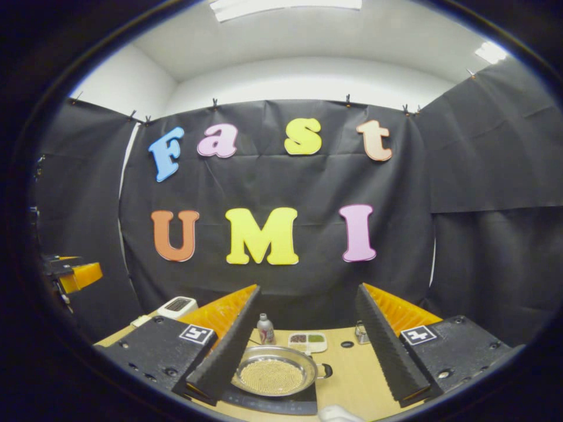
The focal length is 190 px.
How far does the point at x=257, y=214 lie from the point of view of this shot, in centimetres? Answer in a sentence.
=> In this image, the depth of the point at x=257, y=214 is roughly 89.8 cm.
please estimate depth for the point at x=399, y=196
I need it in centimetres. Answer in a sentence.
=> The point at x=399, y=196 sits 80.1 cm from the camera.
From where the camera stands, is the point at x=174, y=173 or the point at x=222, y=276 closer? Answer in a sentence.
=> Out of the point at x=174, y=173 and the point at x=222, y=276, closest to the camera is the point at x=222, y=276.
Can you tell how far the point at x=279, y=196 is from the camera, in centimetres? Answer in a sentence.
=> Measured from the camera, the point at x=279, y=196 is 90.7 cm away.
am i right that the point at x=341, y=215 is further from camera than the point at x=226, y=137
Return a boolean.
=> False
